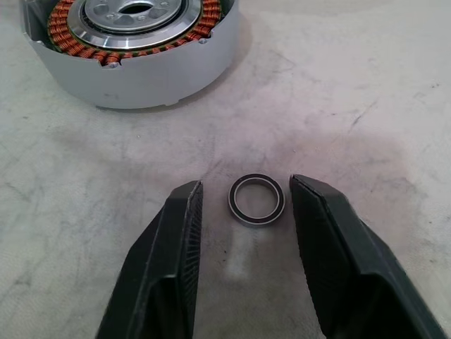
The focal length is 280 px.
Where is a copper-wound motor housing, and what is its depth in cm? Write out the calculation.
Position in the image: (118, 53)
Edges: (37, 54), (233, 54)
Size in the image = 233 - 37 = 196 px
True size ≈ 8.1 cm
Depth = focal length × true size / size in the image = 280 × 8.1 / 196 = 11.6 cm
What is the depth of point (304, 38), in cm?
15.3
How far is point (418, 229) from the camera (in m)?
0.100
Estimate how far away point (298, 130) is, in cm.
12.3
